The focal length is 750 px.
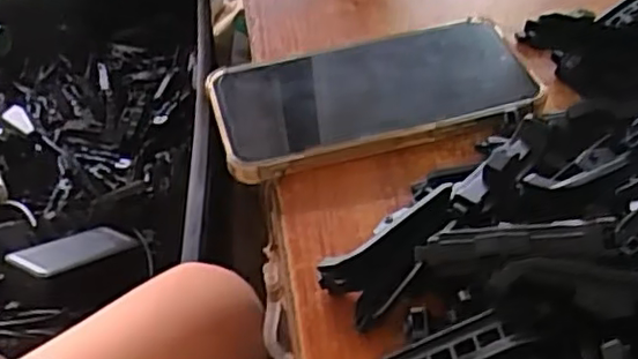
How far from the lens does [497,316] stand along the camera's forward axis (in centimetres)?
27.6

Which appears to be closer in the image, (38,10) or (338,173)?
(338,173)

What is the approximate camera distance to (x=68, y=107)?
960mm

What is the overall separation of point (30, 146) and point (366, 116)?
602 millimetres

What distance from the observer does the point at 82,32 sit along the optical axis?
1.047m

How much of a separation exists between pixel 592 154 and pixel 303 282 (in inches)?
5.43

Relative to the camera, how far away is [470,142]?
38.3cm

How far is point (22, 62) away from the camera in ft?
3.297

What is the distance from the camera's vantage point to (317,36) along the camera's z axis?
0.458 m

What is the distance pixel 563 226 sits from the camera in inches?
11.18

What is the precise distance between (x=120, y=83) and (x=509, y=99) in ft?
2.248

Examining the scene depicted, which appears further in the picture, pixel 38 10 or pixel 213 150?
pixel 38 10

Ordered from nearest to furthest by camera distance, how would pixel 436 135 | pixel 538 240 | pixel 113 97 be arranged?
1. pixel 538 240
2. pixel 436 135
3. pixel 113 97

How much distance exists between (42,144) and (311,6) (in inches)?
19.98

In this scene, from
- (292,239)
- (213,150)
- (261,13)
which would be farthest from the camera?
(213,150)

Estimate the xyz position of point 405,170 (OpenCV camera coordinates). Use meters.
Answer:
(0.043, -0.005, 0.377)

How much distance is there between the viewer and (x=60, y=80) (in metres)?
0.975

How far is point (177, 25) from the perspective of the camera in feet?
3.457

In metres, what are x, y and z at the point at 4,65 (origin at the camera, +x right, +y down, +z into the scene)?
(-0.423, -0.154, 0.998)

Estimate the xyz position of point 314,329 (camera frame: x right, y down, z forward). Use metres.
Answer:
(-0.002, 0.062, 0.309)

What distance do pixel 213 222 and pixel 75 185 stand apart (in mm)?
162

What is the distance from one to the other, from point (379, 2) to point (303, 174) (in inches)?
6.68

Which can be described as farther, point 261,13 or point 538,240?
point 261,13
